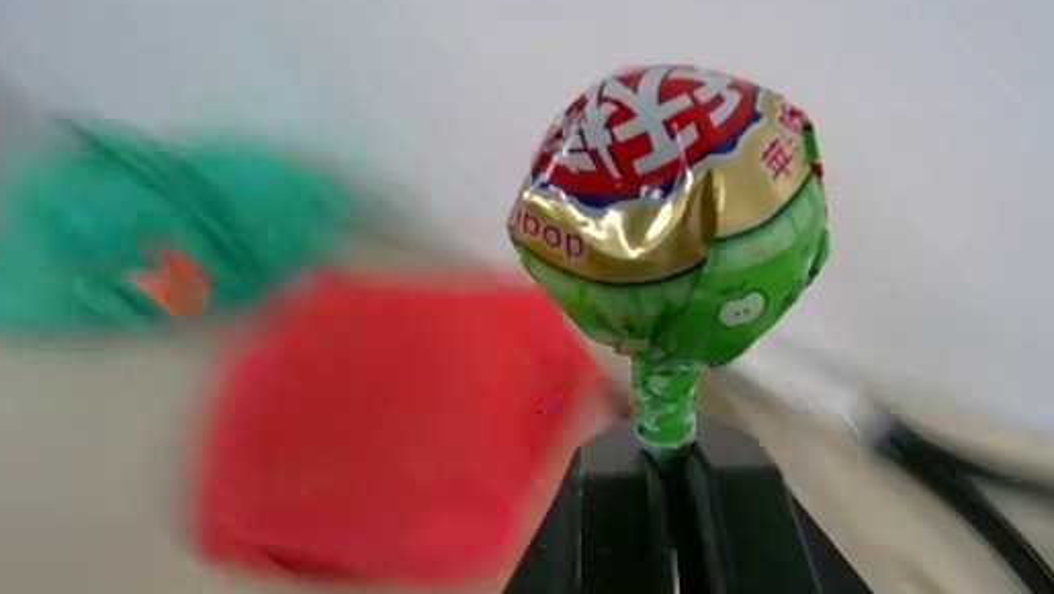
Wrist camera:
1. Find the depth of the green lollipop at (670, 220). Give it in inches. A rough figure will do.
3 inches
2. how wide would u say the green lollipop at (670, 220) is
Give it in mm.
30 millimeters
